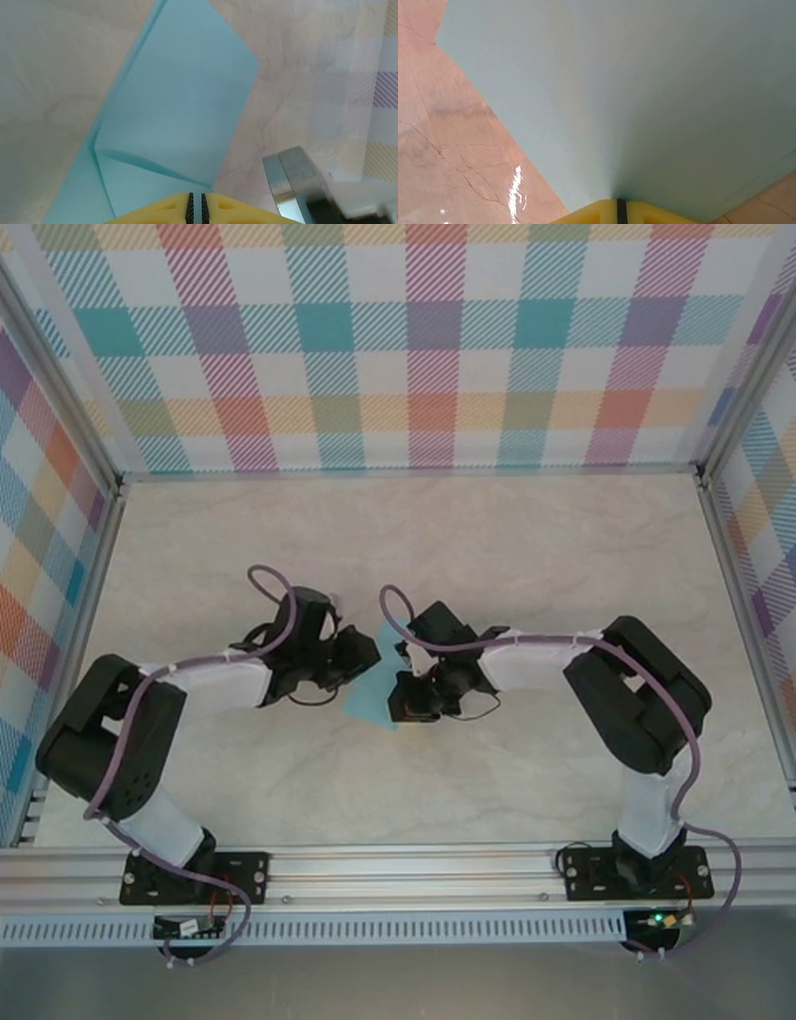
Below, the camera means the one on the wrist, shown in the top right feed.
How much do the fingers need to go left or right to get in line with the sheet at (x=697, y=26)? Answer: Right 1.3 centimeters.
